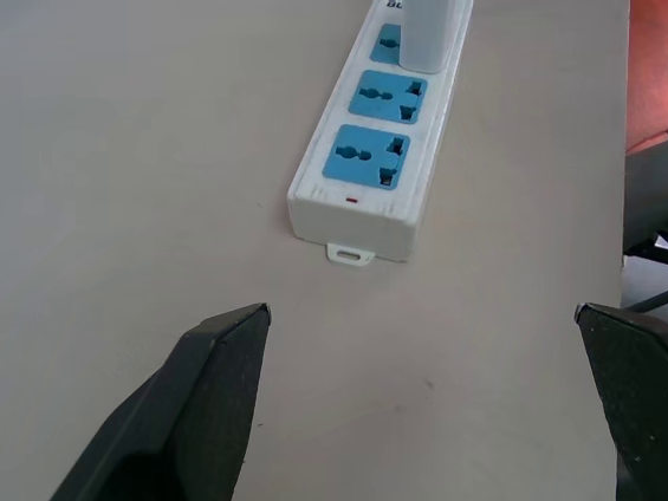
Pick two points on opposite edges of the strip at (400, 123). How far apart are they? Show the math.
Real span ~ 5.4 cm
Opposite edges: (327, 104), (442, 134)
Span in the image = sqrt((442 - 327)**2 + (134 - 104)**2) = 119 px
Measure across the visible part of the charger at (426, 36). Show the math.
Real span ~ 2.1 cm
Opposite edges: (400, 35), (447, 37)
Span in the image = sqrt((447 - 400)**2 + (37 - 35)**2) = 47 px
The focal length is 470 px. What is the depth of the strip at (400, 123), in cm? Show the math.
Distance from the camera = focal length * real span / span in the image = 470 * 5.4 / 119 = 21.3 cm
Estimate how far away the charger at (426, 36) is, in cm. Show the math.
Distance from the camera = focal length * real span / span in the image = 470 * 2.1 / 47 = 21.0 cm
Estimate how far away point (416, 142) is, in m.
0.203
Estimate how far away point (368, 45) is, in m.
0.233
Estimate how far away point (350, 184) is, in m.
0.191
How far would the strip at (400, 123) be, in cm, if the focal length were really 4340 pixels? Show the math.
Distance from the camera = focal length * real span / span in the image = 4340 * 5.4 / 119 = 196.9 cm
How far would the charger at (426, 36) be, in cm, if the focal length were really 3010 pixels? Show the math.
Distance from the camera = focal length * real span / span in the image = 3010 * 2.1 / 47 = 134.5 cm
